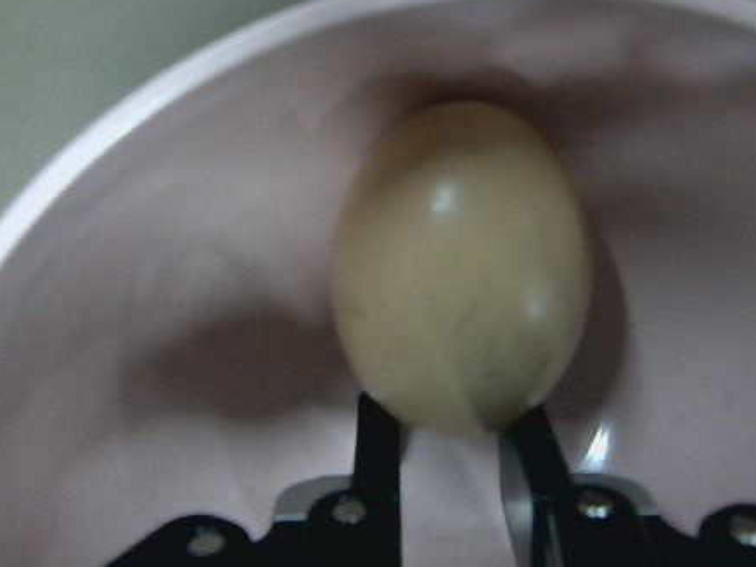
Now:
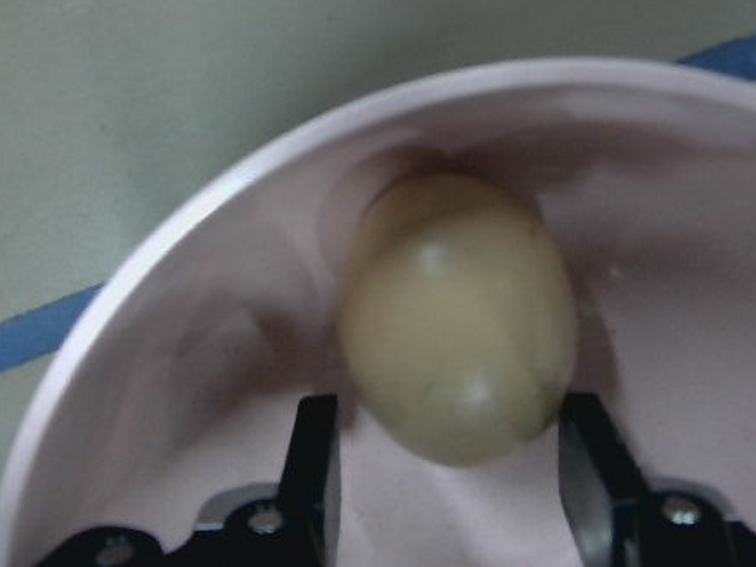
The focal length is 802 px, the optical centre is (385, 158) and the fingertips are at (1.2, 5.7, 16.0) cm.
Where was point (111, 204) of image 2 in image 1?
[40, 132]
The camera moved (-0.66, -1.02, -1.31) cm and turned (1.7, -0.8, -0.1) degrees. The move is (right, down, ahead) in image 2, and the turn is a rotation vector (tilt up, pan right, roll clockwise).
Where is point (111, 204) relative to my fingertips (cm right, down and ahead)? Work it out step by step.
Same point in image 1: (40, 132)
Lens distortion: small
With the camera's turn undone = (40, 132) rotated by (-1.7, 0.8, 0.1) degrees = (53, 155)
Disparity in x = 53 - 111 = -58 px
Pixels from centre = 53 - 385 = -332 px
Depth = (focal length * move right - pixels from centre * move ahead) / disparity = (802 * (-0.66) - (-332) * (-1.31)) / (-58) = (-529.32 - 434.92) / (-58) = -964.24 / (-58) = 16.6 cm
Right of the camera = (x - centre x) * depth / focal length = (111 - 385) * 16.6 / 802 = -5.7 cm
Down from the camera = (y - centre y) * depth / focal length = (204 - 158) * 16.6 / 802 = 1.0 cm
Offset = (right, down, depth) - fingertips = (-5.7, 1.0, 16.6) - (1.2, 5.7, 16.0) = (-6.9, -4.7, 0.6) cm
Between the fingers? no
